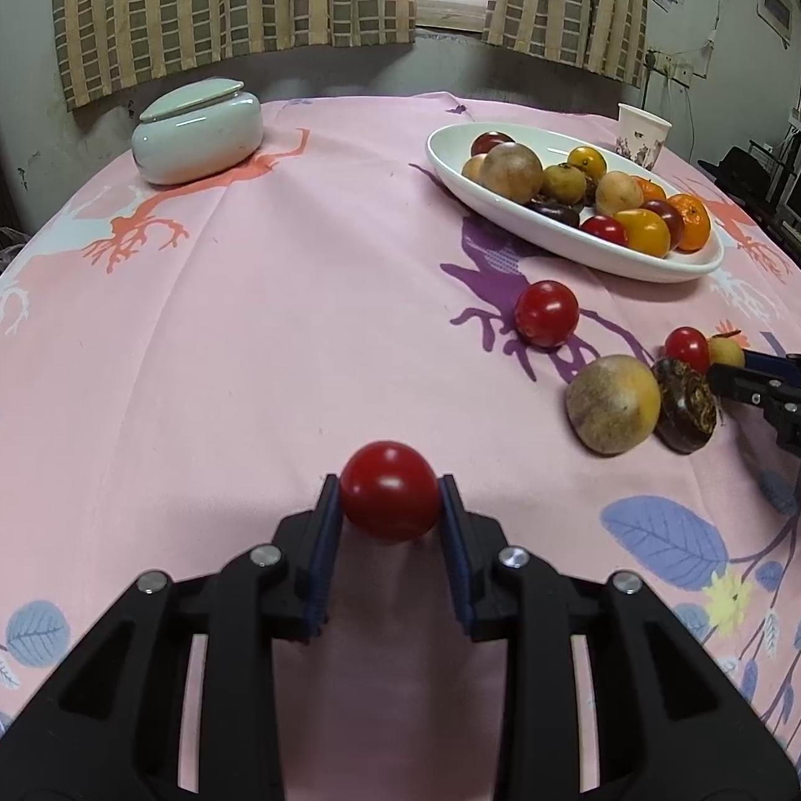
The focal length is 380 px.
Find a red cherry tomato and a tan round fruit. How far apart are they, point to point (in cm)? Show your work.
Red cherry tomato: at (389, 492), depth: about 10.1 cm
Tan round fruit: at (611, 402), depth: about 12.2 cm
Difference in the image plane: about 8.4 cm
Depth difference = 12.2 - 10.1 = 2.1 cm
Total distance = sqrt(difference in the image plane^2 + depth difference^2) = sqrt(8.4^2 + 2.1^2) = 8.7 cm
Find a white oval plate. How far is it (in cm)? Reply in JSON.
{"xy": [448, 146], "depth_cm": 27.3}
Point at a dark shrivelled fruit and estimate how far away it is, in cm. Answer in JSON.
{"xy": [687, 419], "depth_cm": 12.4}
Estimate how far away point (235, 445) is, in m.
0.135
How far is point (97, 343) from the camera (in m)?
0.160
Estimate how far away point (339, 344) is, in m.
0.164
